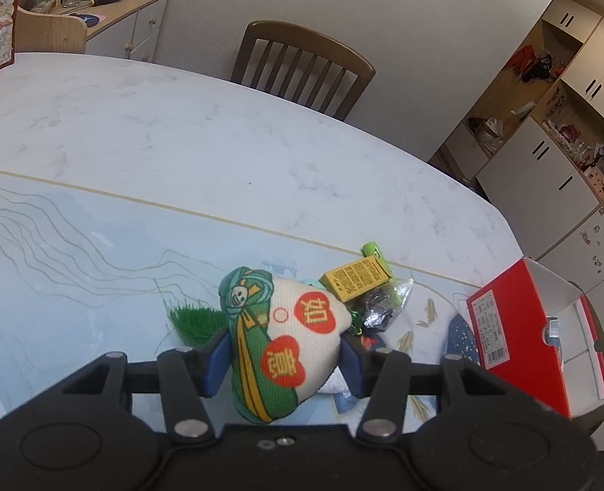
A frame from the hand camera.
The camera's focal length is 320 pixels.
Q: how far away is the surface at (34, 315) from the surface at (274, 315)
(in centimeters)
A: 19.6 cm.
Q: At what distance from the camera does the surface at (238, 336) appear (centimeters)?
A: 13.6 cm.
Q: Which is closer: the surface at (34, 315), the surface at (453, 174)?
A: The surface at (34, 315).
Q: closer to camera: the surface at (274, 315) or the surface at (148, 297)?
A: The surface at (274, 315).
